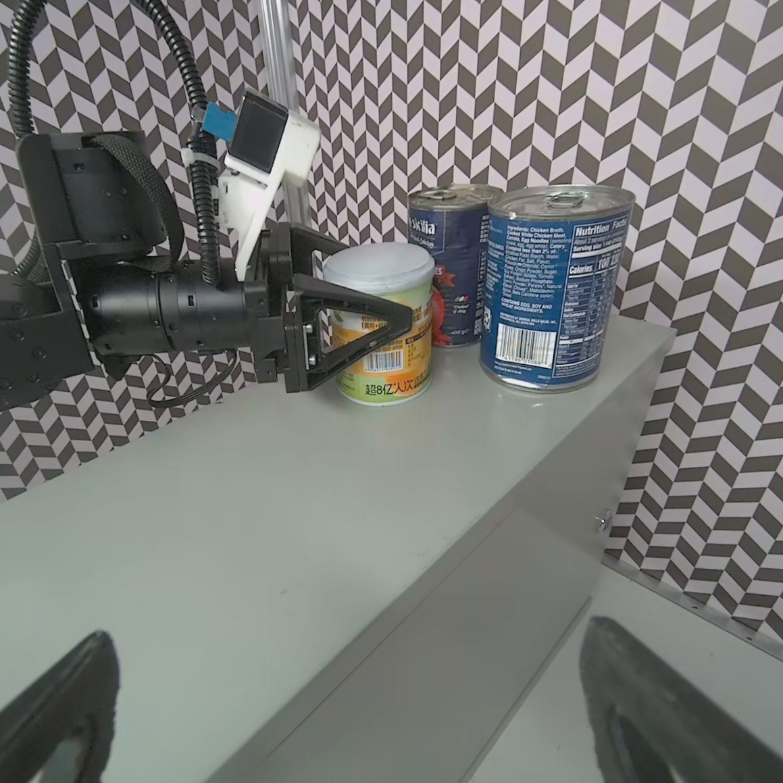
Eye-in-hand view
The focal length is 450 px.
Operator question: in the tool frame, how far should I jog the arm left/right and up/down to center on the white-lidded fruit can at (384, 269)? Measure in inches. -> 1.3 to the right and 1.1 up
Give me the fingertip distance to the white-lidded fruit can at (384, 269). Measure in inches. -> 9.5
